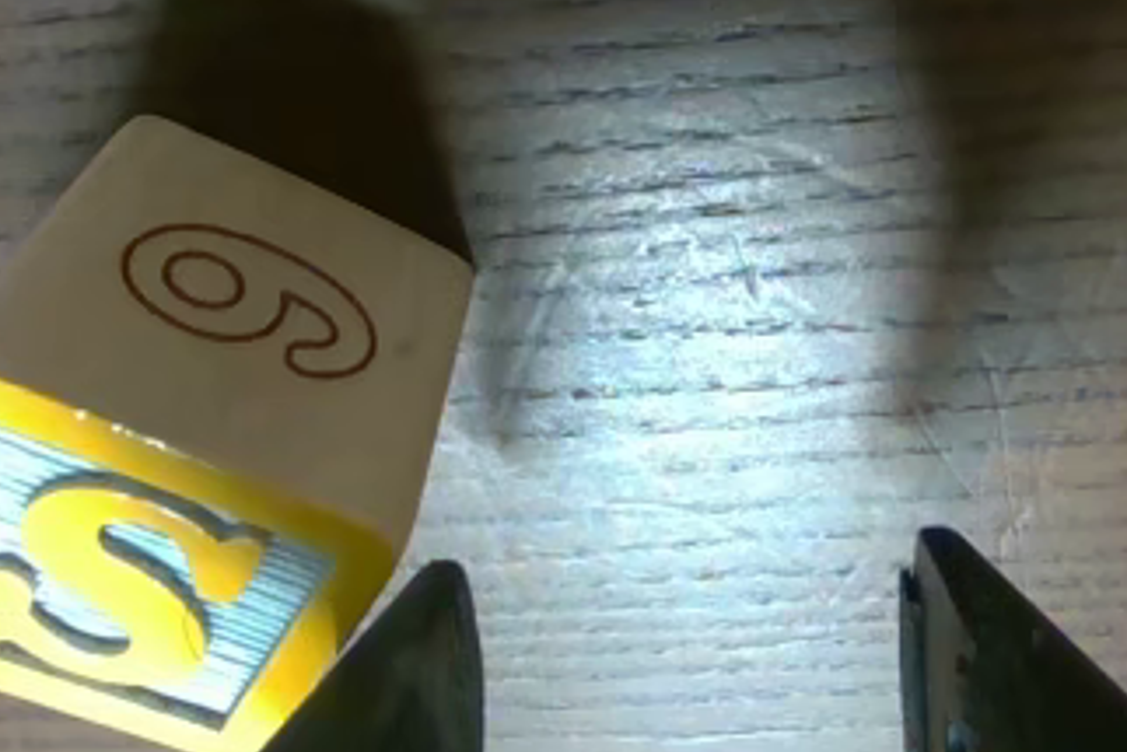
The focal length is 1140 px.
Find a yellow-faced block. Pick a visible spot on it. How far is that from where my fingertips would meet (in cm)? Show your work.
Where the fingertips would meet: at (658, 643), depth ≈ 9.5 cm
Yellow-faced block: at (155, 487), depth ≈ 6.9 cm
Forward = object depth - fingertip depth = 6.9 - 9.5 = -2.6 cm
Right of the fingertips ≈ -3.1 cm
Down from the fingertips ≈ -1.9 cm
Distance = √(forward² + right² + down²) = √((-2.6)² + (-3.1)² + (-1.9)²) = 4.5 cm
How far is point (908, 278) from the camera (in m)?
0.10
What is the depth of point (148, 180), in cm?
8.2
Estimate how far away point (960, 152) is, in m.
0.09
